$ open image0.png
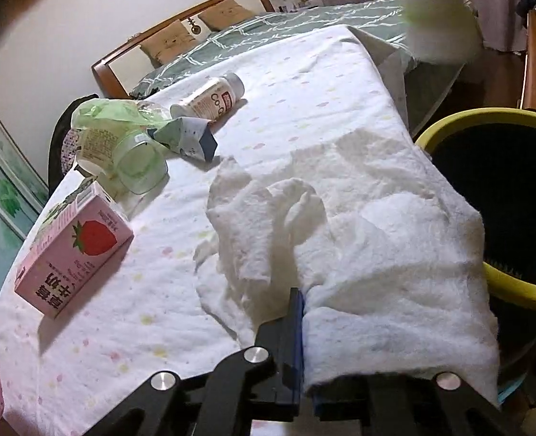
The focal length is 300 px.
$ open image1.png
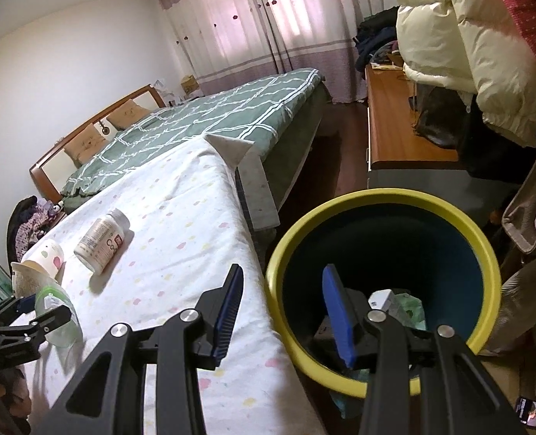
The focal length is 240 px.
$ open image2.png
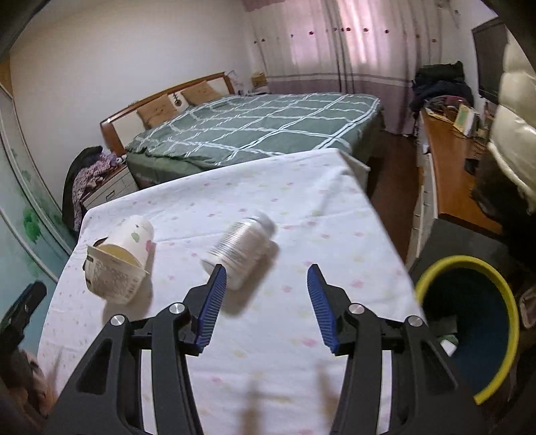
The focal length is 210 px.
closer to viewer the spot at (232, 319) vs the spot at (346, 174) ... the spot at (232, 319)
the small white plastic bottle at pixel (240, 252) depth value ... 19.7 cm
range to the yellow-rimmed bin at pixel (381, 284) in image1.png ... 34.5 cm
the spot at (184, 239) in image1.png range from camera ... 24.2 cm
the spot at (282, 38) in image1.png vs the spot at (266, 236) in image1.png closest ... the spot at (266, 236) in image1.png
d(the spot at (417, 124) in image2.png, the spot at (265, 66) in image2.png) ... 244.5 cm
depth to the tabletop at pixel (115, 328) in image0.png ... 16.8 cm
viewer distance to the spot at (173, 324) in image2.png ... 6.4 cm
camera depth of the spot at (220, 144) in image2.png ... 107.6 cm
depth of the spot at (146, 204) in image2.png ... 36.1 cm
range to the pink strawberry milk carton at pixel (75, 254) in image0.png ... 20.3 cm
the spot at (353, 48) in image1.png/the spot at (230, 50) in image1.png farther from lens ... the spot at (230, 50) in image1.png
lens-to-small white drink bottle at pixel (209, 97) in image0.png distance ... 29.8 cm
